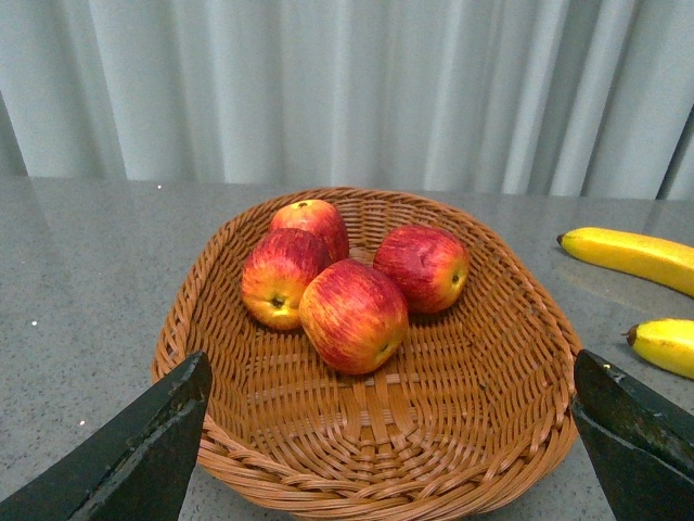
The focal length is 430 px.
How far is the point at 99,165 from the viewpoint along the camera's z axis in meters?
0.691

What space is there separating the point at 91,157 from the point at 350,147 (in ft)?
1.351

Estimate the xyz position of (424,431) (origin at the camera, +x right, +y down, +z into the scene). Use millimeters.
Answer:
(45, 96, 252)

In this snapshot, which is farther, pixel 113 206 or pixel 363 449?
pixel 113 206

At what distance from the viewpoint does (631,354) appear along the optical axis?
340 mm

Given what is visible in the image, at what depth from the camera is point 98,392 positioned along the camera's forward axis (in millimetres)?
286

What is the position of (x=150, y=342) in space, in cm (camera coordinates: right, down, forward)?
(-15.2, 5.8, 33.2)

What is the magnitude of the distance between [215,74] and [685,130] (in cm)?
66.7

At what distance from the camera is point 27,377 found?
0.975 ft

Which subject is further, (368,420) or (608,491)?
(368,420)

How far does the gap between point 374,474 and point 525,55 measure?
570 mm

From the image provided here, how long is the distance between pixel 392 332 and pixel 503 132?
0.476 meters

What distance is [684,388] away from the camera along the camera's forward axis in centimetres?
30.9

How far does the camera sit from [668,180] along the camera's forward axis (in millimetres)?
648

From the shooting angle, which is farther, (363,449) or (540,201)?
(540,201)

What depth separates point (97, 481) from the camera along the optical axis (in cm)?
6.2

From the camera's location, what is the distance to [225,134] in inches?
24.49

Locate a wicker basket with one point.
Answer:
[510, 435]
